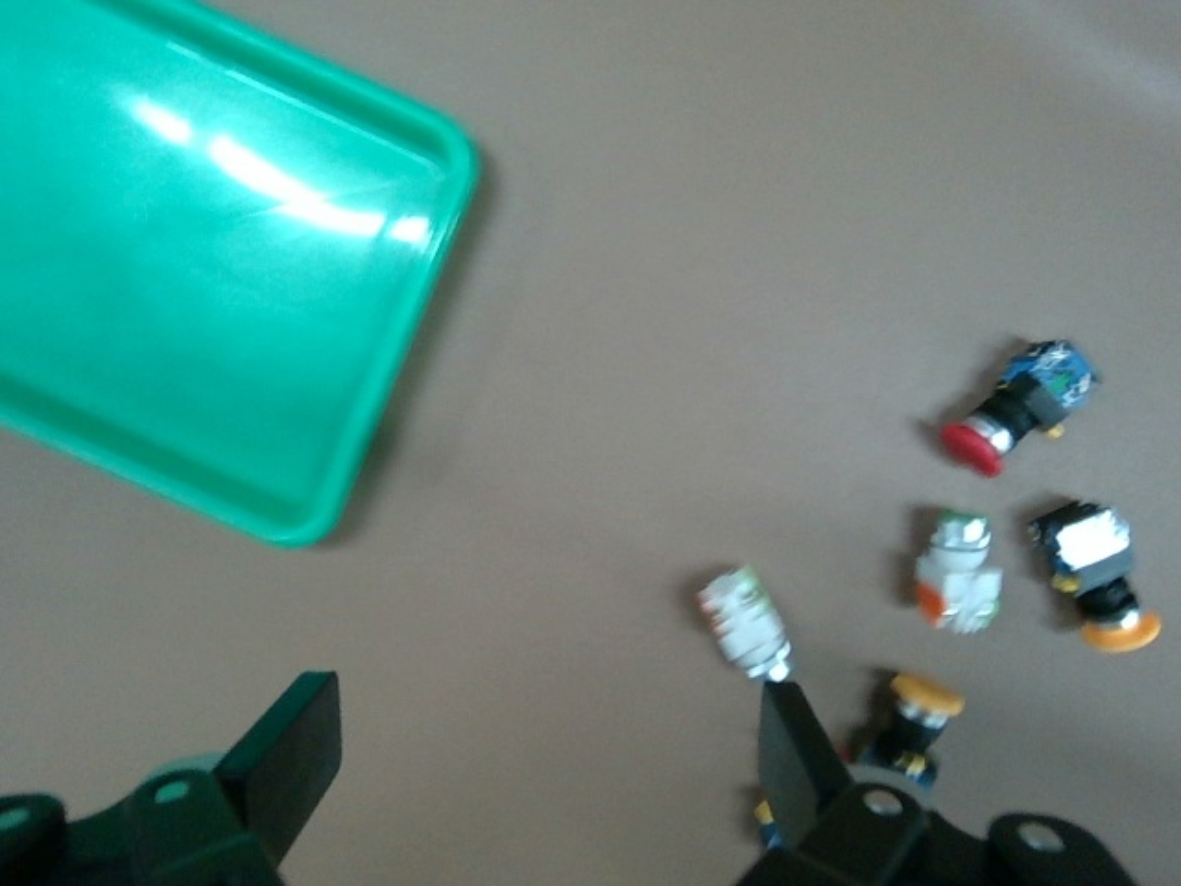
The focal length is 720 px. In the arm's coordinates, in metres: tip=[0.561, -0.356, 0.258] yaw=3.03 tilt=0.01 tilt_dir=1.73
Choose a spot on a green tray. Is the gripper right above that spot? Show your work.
Green tray: at (231, 213)
Spot straight below the gripper: (578, 516)
Error right in the picture ~ -0.191 m
Error up in the picture ~ 0.175 m
Picture right, in the arm's axes = (cos(yaw), sin(yaw)) = (cos(3.03), sin(3.03)) = (-0.994, 0.111)
Picture up, in the arm's axes = (-sin(yaw), cos(yaw)) = (-0.111, -0.994)
Move = error right * picture right + error up * picture up = -0.191 * (-0.994, 0.111) + 0.175 * (-0.111, -0.994) = (0.170, -0.195) m
Goal = tip + move = (0.561, -0.356) + (0.170, -0.195) = (0.731, -0.551) m
Distance to move = sqrt(0.170**2 + (-0.195)**2) = 0.259 m
Lined up (within 0.02 m)? 0.259 >= 0.02, so no
